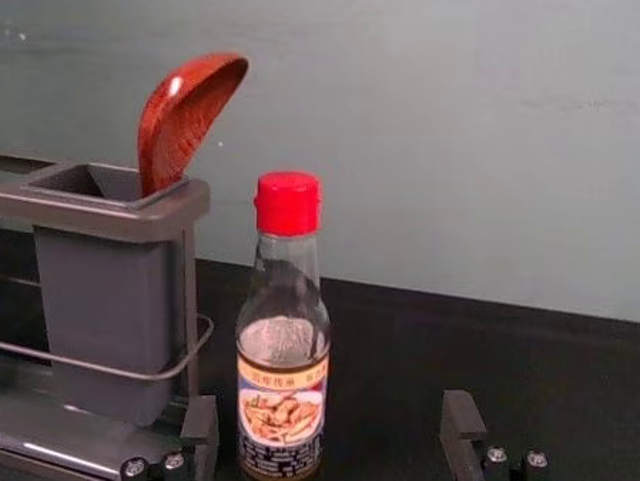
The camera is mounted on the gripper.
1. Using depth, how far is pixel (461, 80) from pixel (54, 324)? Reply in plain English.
The actual distance between pixel (461, 80) and pixel (54, 324) is close to 612 millimeters.
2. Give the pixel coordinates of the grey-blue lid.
No grey-blue lid in view, so I can't say.
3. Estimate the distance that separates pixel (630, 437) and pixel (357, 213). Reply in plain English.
The direct distance between pixel (630, 437) and pixel (357, 213) works out to 512 millimeters.
